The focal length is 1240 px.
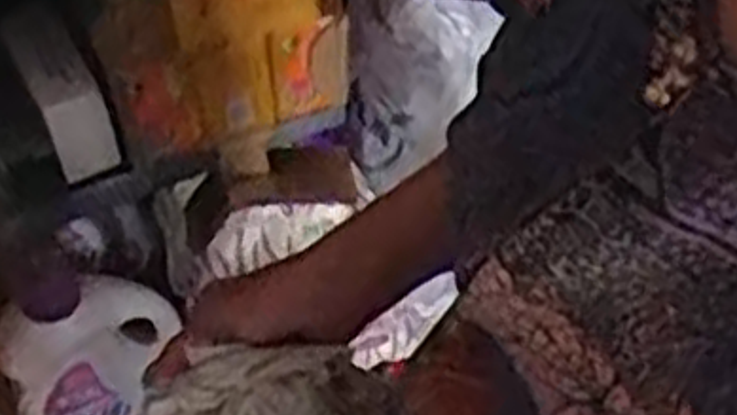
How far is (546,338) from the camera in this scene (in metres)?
0.361

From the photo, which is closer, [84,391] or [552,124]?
[552,124]

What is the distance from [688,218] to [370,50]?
1.028m

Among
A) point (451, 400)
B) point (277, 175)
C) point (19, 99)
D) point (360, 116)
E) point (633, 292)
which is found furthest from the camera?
point (360, 116)

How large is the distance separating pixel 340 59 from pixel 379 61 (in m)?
0.180

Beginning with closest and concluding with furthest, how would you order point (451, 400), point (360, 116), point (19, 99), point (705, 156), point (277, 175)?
1. point (705, 156)
2. point (451, 400)
3. point (19, 99)
4. point (277, 175)
5. point (360, 116)

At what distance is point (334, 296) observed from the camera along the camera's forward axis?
0.641 m

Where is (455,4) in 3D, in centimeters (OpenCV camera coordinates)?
(8.0, -18.7, 114.5)

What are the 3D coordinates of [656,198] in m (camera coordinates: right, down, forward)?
(0.066, -0.002, 0.287)

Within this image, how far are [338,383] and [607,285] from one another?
33.8cm

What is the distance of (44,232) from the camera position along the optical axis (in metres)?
1.186

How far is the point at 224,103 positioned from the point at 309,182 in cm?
14.1

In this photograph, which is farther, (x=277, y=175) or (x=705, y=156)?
(x=277, y=175)

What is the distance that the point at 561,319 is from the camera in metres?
0.346

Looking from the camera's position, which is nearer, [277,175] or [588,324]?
[588,324]

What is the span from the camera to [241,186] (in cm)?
117.7

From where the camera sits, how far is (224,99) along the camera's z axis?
109.8 centimetres

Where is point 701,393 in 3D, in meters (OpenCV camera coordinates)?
(0.080, 0.045, 0.301)

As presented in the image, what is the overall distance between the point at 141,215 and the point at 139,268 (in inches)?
2.97

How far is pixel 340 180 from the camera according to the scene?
4.027ft

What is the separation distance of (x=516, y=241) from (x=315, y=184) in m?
0.878

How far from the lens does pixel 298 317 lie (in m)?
0.640

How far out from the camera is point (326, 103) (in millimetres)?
1151
